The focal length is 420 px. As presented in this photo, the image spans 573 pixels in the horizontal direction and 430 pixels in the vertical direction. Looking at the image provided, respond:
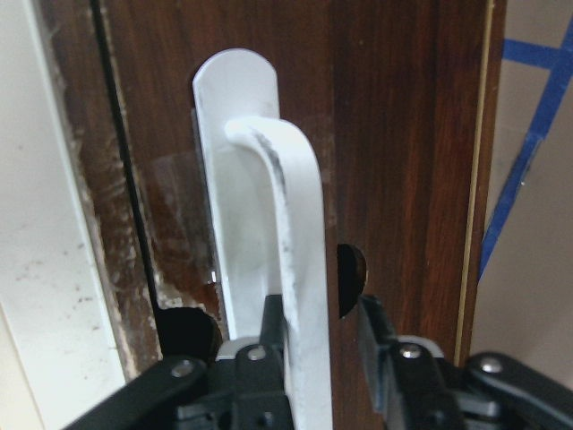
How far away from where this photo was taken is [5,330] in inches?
4.83

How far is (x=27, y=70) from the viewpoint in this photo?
0.107m

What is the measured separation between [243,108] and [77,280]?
0.075 m

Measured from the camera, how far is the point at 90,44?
11.0cm

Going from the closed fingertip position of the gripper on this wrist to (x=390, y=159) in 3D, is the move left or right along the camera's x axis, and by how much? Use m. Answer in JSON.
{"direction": "right", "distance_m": 0.033}

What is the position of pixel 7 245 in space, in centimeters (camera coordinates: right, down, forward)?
(-8.0, 0.9, 11.7)

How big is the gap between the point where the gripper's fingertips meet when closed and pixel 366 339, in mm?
24

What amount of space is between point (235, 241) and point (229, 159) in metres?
0.028

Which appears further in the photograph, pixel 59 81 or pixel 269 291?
pixel 269 291

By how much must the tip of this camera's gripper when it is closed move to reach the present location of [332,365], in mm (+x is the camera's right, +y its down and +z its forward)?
(8, 35, 44)

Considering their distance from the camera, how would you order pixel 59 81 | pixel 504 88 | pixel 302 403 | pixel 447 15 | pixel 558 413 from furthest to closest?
pixel 504 88
pixel 447 15
pixel 302 403
pixel 59 81
pixel 558 413

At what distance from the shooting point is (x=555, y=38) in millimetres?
192

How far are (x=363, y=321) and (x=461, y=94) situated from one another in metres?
0.128

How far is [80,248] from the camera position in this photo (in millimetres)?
128

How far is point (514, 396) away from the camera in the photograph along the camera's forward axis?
9.2cm

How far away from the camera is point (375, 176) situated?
0.613ft

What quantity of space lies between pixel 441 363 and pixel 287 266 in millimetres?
49

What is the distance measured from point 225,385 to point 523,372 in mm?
71

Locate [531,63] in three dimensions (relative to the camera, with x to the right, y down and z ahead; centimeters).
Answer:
(11.6, -7.3, 20.3)

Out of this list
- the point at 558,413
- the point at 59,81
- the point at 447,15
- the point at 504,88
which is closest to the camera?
the point at 558,413

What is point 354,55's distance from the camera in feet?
0.532

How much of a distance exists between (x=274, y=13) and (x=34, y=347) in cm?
13.0

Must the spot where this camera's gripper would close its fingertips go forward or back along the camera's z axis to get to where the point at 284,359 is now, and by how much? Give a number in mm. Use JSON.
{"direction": "back", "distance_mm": 28}

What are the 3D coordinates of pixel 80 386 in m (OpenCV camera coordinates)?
(-0.072, 0.058, 0.140)

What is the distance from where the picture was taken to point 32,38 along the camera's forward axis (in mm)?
106

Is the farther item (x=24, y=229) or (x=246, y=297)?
(x=246, y=297)

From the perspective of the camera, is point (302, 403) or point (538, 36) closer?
point (302, 403)
